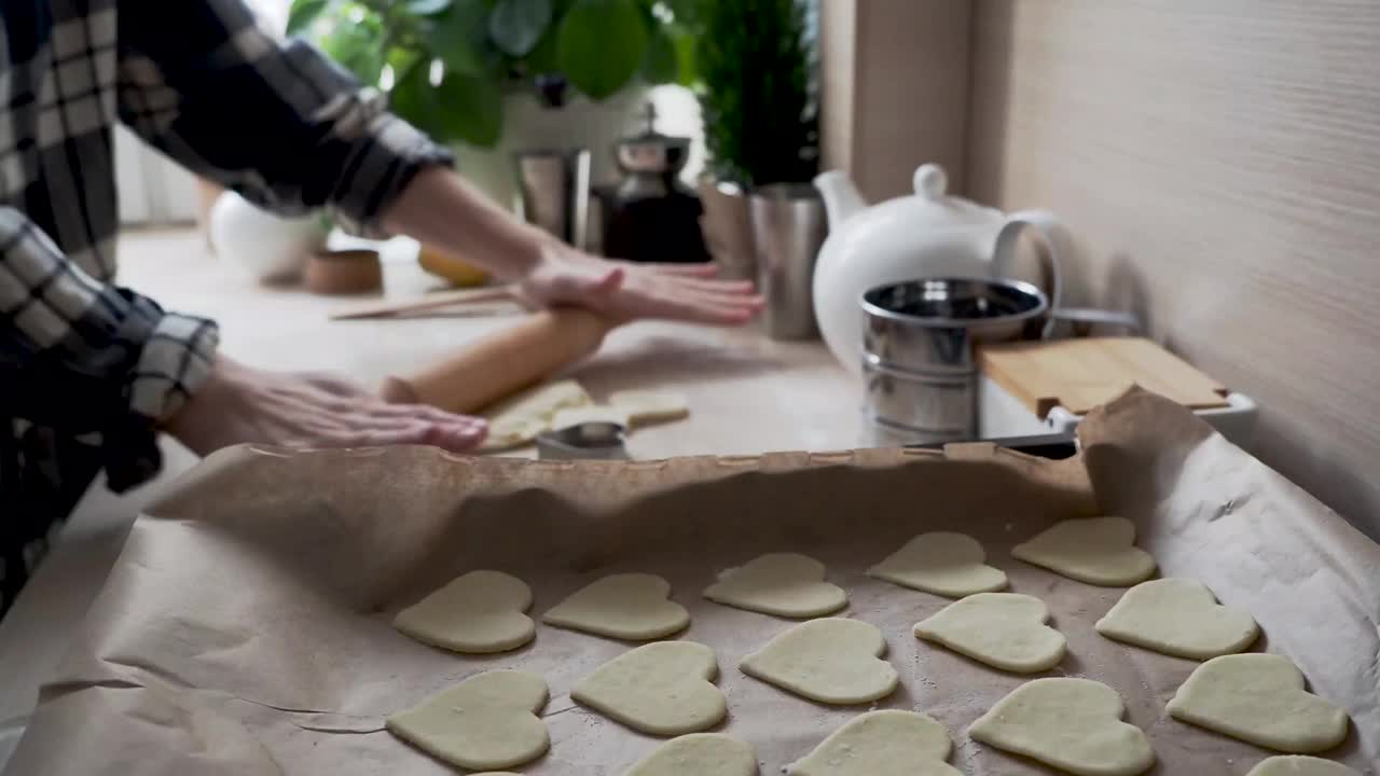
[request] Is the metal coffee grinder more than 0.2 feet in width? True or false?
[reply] True
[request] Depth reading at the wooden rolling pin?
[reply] 5.4 feet
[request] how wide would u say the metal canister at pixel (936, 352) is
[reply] 0.4 feet
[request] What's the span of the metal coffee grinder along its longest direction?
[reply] 0.5 feet
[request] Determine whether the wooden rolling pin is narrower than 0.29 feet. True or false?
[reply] True
